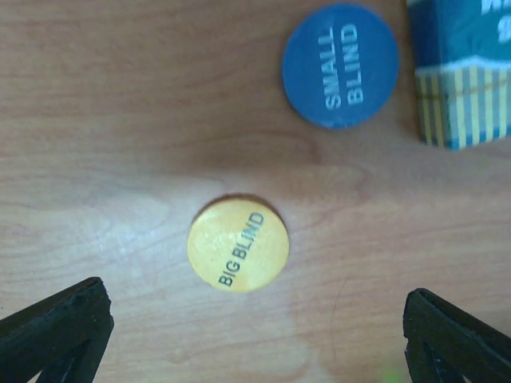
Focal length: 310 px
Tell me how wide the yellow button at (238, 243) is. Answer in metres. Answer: Around 0.047 m, I'd say.
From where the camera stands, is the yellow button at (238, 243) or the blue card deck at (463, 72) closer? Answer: I'd say the blue card deck.
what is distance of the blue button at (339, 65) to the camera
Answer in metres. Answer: It's roughly 0.123 m from the lens.
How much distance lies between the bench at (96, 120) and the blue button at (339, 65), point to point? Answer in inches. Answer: ~4.0 in
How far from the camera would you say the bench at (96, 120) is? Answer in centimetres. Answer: It's roughly 13.0 cm from the lens.
